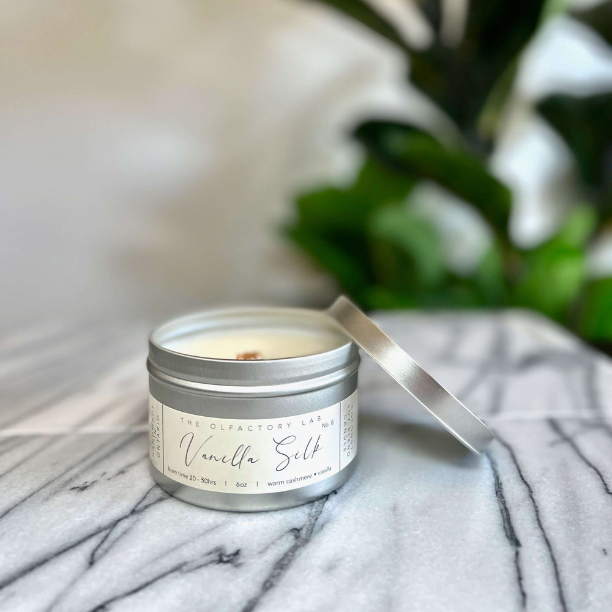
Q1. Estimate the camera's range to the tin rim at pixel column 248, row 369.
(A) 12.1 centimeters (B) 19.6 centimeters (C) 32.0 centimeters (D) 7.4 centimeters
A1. C

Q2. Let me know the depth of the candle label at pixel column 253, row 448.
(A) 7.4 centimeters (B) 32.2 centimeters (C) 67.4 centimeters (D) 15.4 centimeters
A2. B

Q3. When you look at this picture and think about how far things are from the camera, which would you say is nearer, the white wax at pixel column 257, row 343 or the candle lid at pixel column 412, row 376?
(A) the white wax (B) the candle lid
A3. B

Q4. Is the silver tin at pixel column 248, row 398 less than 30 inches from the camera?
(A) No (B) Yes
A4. B

